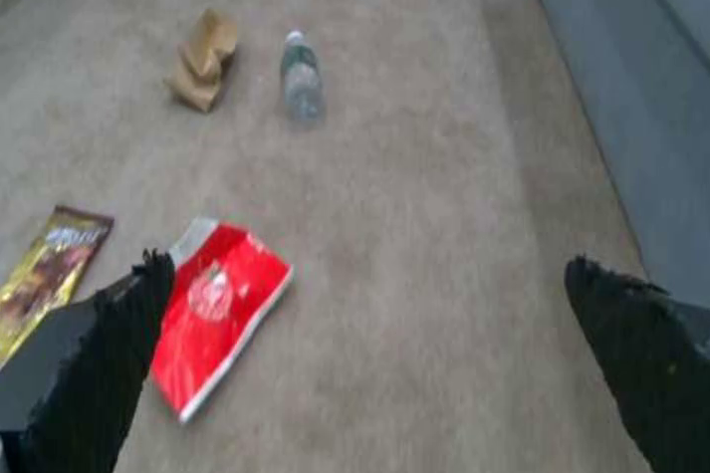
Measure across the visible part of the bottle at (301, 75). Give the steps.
Actual span ~ 5.2 cm
Opposite edges: (281, 78), (318, 73)
Span in pixels = sqrt((318 - 281)**2 + (78 - 73)**2) = 37 px
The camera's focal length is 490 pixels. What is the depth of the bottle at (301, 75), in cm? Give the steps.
Depth = focal length * actual span / span in pixels = 490 * 5.2 / 37 = 68.9 cm
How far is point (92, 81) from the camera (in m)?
0.78
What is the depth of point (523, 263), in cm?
52.6
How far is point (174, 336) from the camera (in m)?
0.43
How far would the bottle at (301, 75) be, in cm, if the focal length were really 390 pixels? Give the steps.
Depth = focal length * actual span / span in pixels = 390 * 5.2 / 37 = 54.8 cm
